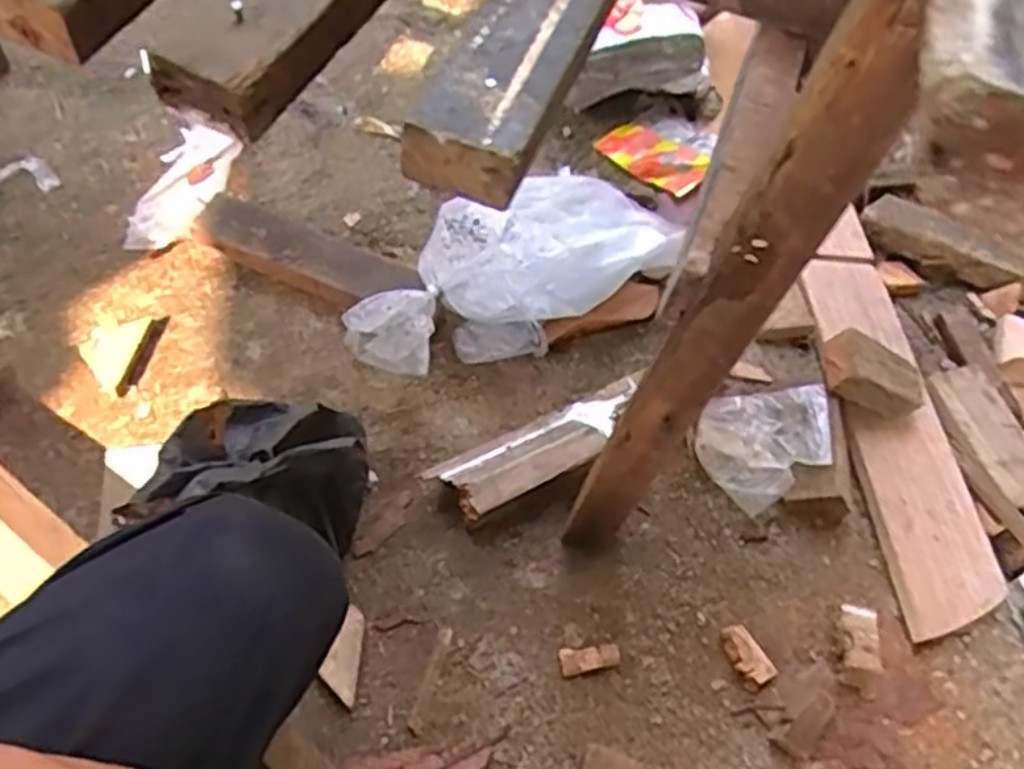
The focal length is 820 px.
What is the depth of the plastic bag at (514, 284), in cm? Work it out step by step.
Opposite edges: (342, 322), (685, 228)
Real span ≈ 35.8 cm
Apparent span = √((685 − 342)² + (322 − 228)²) = 356 px
Depth = focal length × real span / apparent span = 820 × 35.8 / 356 = 82.5 cm
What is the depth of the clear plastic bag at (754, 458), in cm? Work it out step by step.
Opposite edges: (694, 450), (832, 450)
Real span ≈ 13.7 cm
Apparent span = 832 − 694 = 138 px
Depth = focal length × real span / apparent span = 820 × 13.7 / 138 = 81.4 cm
